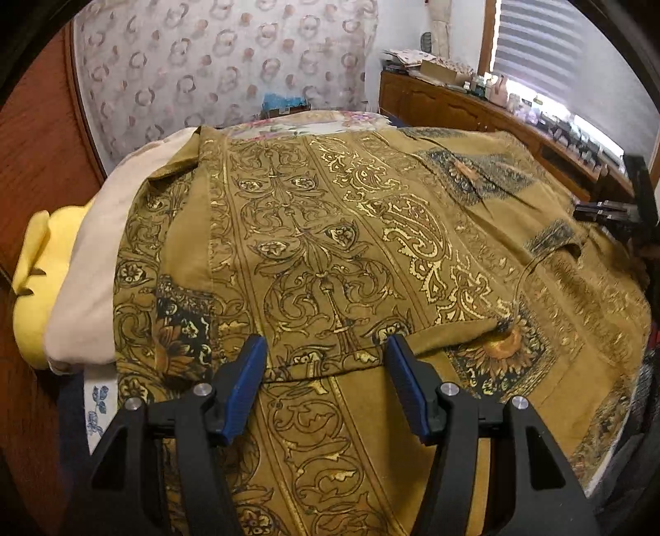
Which sits in front relative to the camera, point (353, 394) or the olive-gold garment located at (330, 255)?
point (353, 394)
Which sits in front relative to the camera, point (170, 137) or point (506, 122)?
point (170, 137)
Which sits in front relative to the camera, point (382, 235) or point (522, 196)?
point (382, 235)
Which sits in front relative to the camera, point (239, 111) or point (126, 170)?
point (126, 170)
